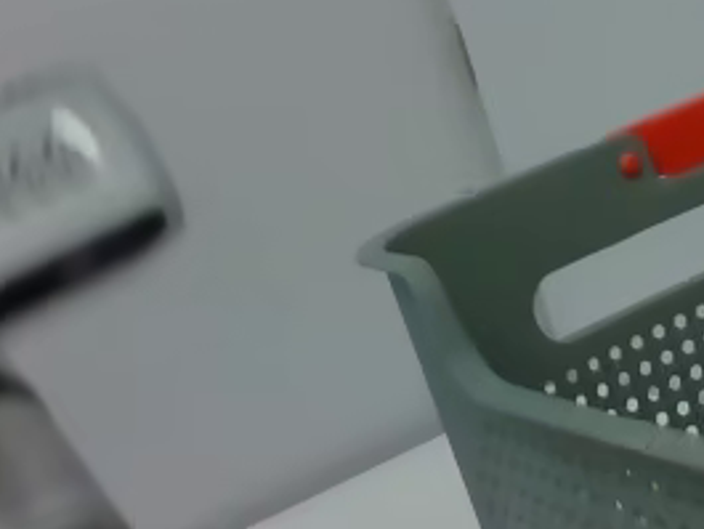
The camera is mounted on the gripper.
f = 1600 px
- From the camera's point of view, is the spot at pixel x=495, y=384 more than 78 cm away?
- nope
- what depth is the spot at pixel x=397, y=19 at
Use cm.
- 94.6 cm
- Less than 61 cm from the camera: is that where the spot at pixel x=213, y=150 is?
- nope
- How much larger is the depth of the spot at pixel x=123, y=373 than that of the spot at pixel x=466, y=378? Use cm.
- 44.3 cm
